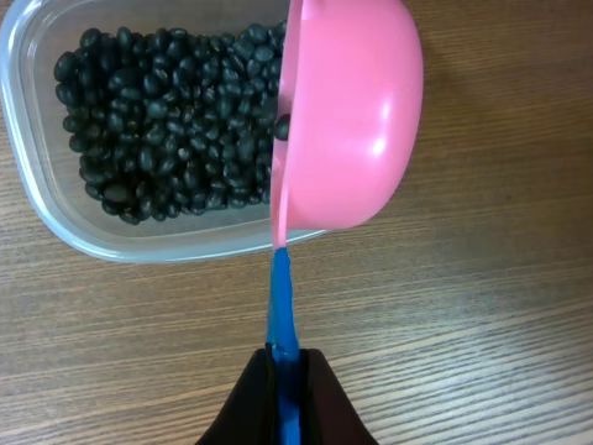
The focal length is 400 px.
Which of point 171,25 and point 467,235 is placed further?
point 467,235

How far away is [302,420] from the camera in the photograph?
0.254 ft

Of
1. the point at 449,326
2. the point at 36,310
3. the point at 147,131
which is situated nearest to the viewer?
the point at 147,131

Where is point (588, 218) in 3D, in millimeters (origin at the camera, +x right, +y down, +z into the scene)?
(213, -3, 292)

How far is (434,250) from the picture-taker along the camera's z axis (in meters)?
0.270

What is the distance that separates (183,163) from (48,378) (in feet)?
0.504

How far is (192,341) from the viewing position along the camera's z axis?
0.245 m

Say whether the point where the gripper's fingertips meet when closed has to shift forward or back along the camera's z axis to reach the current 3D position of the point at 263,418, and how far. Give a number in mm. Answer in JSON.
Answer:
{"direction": "back", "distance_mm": 31}

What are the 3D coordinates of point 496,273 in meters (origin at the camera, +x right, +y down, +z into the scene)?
(0.140, 0.036, 0.282)

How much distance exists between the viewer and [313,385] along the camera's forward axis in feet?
0.238

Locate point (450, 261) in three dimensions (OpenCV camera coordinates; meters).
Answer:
(0.105, 0.026, 0.274)

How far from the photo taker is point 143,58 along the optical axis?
0.189m

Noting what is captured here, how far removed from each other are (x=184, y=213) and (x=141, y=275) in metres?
0.057

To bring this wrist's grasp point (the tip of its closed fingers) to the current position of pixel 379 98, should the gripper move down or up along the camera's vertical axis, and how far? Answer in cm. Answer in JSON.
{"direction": "up", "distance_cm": 6.4}

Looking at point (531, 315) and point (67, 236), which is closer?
point (67, 236)

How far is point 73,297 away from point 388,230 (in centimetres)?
19.5

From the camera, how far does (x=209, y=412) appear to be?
9.96 inches

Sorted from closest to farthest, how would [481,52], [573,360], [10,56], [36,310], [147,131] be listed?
1. [10,56]
2. [147,131]
3. [36,310]
4. [481,52]
5. [573,360]

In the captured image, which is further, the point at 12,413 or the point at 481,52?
the point at 481,52

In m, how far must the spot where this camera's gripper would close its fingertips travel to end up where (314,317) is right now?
0.167

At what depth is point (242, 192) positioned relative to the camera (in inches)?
8.12

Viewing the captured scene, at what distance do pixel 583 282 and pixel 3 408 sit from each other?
396 millimetres

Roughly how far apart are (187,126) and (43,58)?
65 mm

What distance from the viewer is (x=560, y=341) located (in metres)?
0.301

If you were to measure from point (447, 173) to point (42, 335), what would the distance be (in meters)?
0.268

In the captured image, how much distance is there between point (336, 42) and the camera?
0.093 meters

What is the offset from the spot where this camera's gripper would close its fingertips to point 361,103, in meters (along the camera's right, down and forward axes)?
(0.017, -0.063, 0.001)
